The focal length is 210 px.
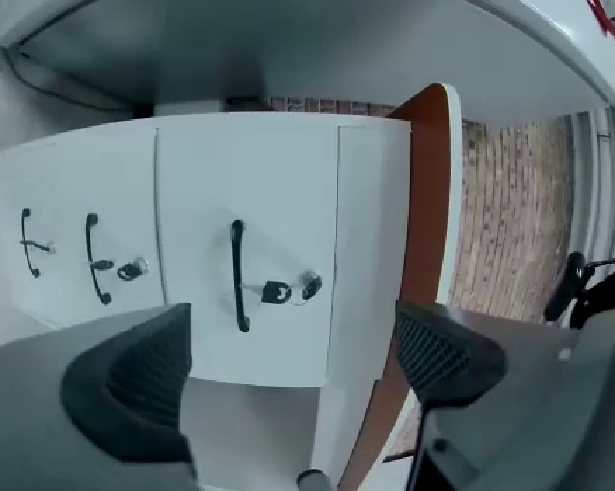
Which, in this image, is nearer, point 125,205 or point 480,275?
point 125,205

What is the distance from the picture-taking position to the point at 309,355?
0.782 feet

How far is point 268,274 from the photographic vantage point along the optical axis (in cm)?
20.9

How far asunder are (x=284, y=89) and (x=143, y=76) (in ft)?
1.34

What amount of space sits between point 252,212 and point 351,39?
1.250 feet

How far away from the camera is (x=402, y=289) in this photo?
0.760 feet

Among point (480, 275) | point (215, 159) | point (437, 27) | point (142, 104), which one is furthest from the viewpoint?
point (480, 275)

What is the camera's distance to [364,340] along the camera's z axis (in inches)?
9.74

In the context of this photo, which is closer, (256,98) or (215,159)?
(215,159)

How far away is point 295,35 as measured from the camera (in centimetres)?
27.0

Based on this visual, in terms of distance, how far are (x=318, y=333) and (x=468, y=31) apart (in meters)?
0.51

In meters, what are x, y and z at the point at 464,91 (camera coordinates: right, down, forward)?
(0.445, -0.402, 0.414)

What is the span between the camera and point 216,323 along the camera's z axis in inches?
8.65

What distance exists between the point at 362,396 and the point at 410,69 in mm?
640

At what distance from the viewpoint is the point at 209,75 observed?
16.12 inches

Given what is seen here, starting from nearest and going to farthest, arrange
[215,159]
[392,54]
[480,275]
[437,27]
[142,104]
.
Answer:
[215,159], [437,27], [392,54], [142,104], [480,275]

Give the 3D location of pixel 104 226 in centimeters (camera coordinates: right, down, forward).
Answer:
(-23.2, -1.0, 19.0)

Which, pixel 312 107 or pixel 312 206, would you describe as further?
pixel 312 107

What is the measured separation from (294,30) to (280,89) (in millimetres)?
289

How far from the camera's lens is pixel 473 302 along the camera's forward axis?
0.94 m

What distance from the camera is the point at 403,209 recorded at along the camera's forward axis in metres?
0.21

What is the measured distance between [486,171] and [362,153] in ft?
3.18

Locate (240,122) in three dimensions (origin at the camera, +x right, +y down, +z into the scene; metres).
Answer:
(-0.062, -0.110, 0.168)
